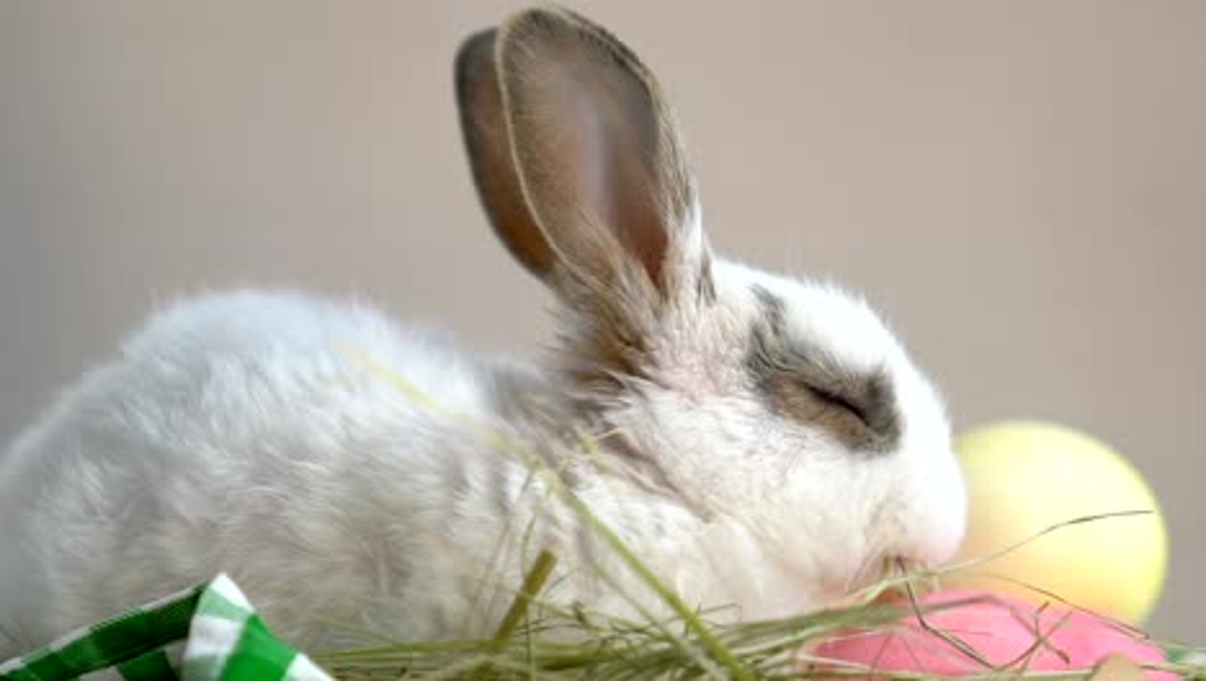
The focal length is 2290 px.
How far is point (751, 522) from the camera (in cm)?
43.2
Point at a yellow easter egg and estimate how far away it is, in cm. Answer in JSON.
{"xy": [1055, 496], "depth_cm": 49.2}
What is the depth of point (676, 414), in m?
0.438
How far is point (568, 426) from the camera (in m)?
0.440
